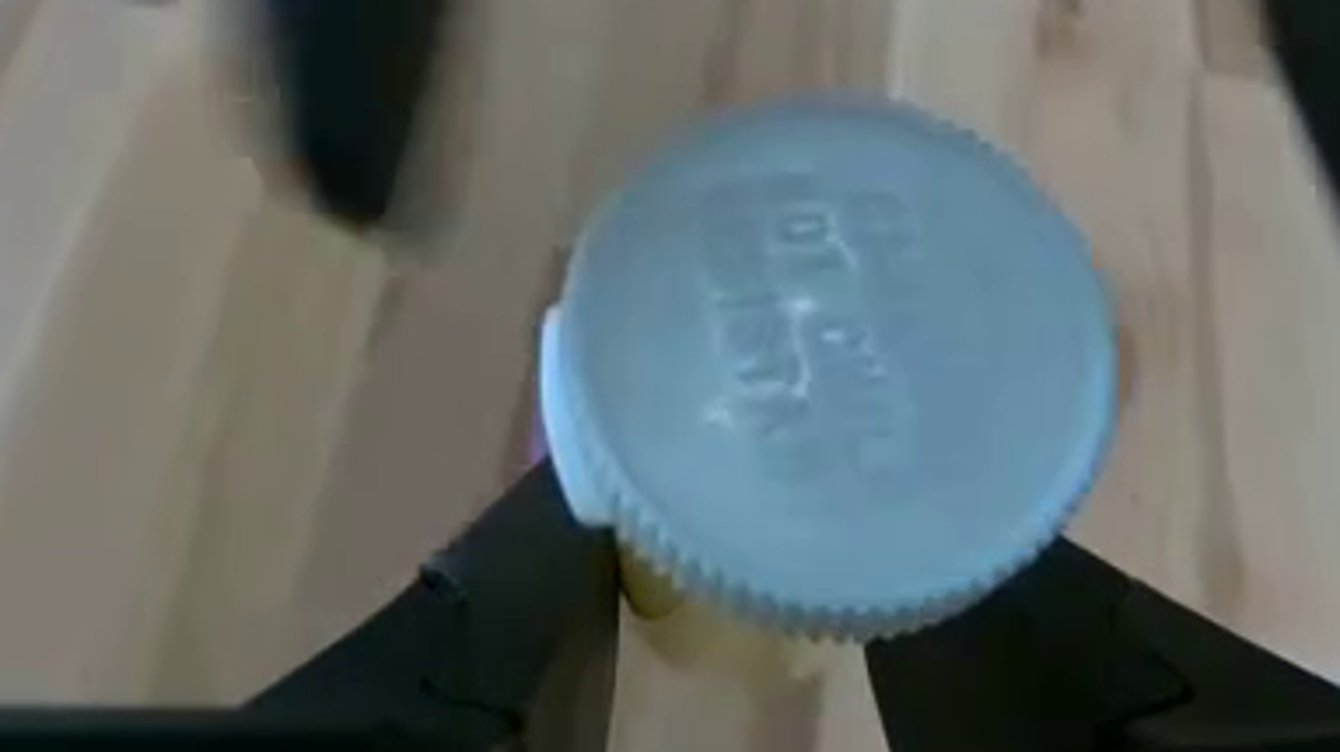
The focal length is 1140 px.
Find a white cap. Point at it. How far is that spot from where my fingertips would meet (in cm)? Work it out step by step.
Where the fingertips would meet: at (757, 492), depth: about 11.0 cm
White cap: at (834, 341), depth: about 7.1 cm
Forward = object depth - fingertip depth = 7.1 - 11.0 = -3.9 cm
Right of the fingertips: about 0.1 cm
Down from the fingertips: about -1.6 cm
Straight-line distance = sqrt(forward^2 + right^2 + down^2) = sqrt((-3.9)^2 + 0.1^2 + (-1.6)^2) = 4.2 cm
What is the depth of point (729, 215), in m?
0.076
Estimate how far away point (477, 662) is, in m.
0.063
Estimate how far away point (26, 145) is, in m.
0.336
